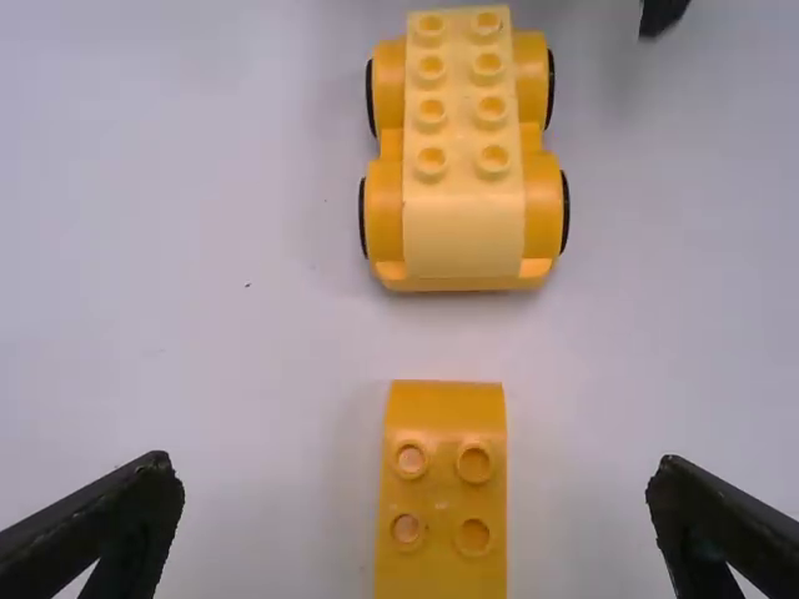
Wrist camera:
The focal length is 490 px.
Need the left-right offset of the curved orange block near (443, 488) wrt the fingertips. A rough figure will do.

8 mm to the right or so.

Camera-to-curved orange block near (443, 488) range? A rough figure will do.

Maybe 117 mm.

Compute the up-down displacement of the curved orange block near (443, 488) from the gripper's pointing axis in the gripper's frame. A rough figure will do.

Estimate: 19 mm down.

